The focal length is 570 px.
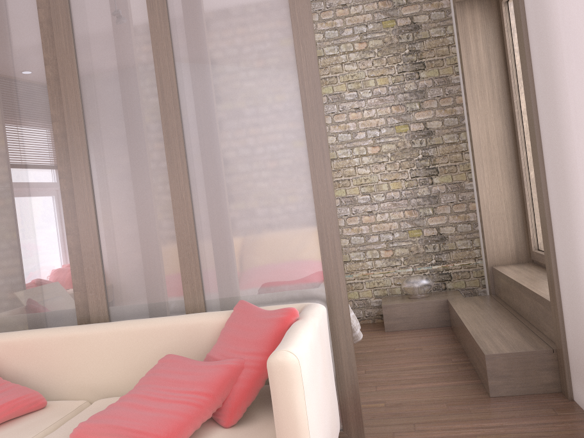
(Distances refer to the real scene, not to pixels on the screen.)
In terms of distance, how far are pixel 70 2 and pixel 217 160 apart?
3.76 ft

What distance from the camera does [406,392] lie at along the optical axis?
11.2 feet

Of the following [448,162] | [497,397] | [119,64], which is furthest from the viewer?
[448,162]

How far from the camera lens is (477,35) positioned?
4838 millimetres

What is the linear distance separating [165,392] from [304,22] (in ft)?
5.71

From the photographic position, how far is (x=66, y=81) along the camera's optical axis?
2.91 m

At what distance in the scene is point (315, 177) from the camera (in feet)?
8.79

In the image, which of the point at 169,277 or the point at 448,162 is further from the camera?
the point at 448,162

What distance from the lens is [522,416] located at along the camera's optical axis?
2.86 meters

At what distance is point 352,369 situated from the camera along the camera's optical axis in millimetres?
2683

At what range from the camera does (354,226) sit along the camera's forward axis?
5489 millimetres

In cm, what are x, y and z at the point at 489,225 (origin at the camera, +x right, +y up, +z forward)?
(169, -5, 488)

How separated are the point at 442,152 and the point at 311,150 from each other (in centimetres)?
298

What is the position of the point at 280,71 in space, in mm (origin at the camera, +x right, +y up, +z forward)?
(-55, 703, 2703)

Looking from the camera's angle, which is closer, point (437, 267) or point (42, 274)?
point (42, 274)

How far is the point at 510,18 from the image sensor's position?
455cm

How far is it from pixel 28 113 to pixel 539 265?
385 cm

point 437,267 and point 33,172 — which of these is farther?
point 437,267

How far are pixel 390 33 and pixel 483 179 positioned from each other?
1.67 m

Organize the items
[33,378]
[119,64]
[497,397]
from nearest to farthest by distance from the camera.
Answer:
[33,378] < [119,64] < [497,397]

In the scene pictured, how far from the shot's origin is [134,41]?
9.39 ft

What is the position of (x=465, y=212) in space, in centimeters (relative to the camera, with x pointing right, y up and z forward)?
(162, 6, 533)

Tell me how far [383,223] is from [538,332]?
2157mm
